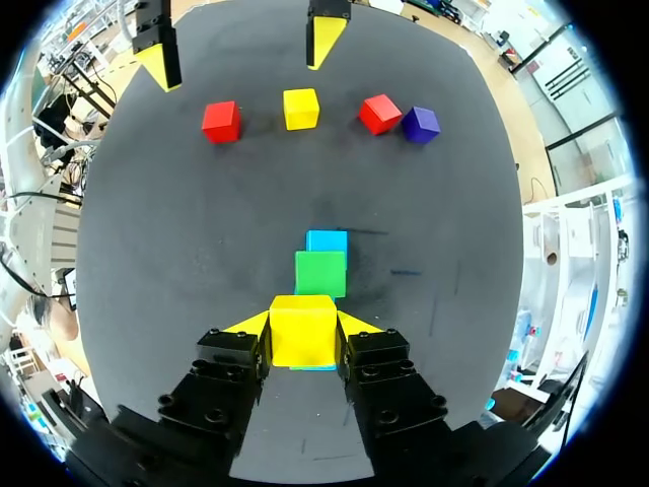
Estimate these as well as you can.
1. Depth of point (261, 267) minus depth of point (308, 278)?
~5.5 cm
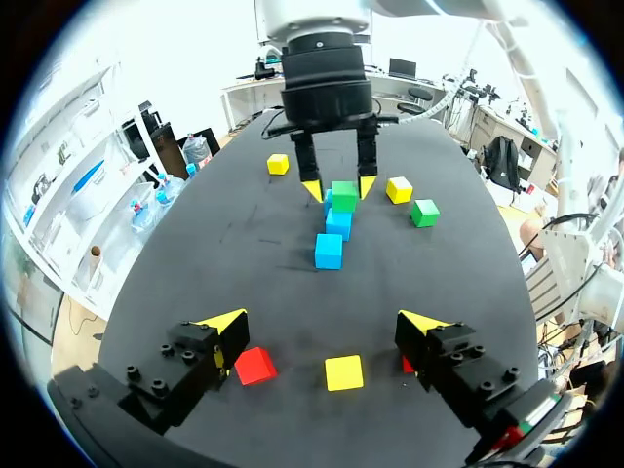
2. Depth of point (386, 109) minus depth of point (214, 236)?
~191.3 cm
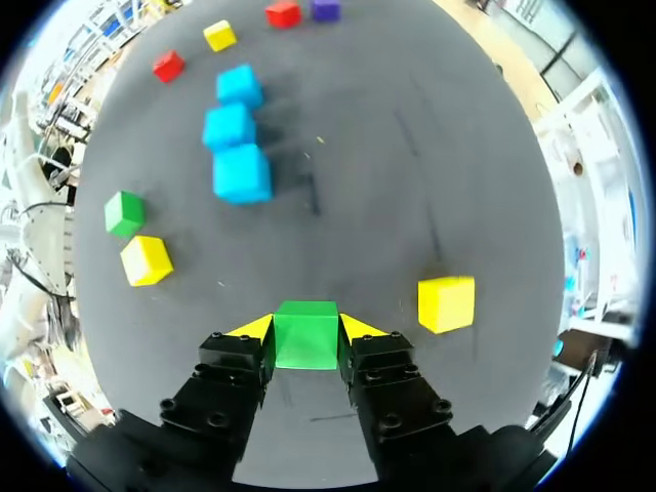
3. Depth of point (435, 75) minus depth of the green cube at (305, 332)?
~5.9 cm
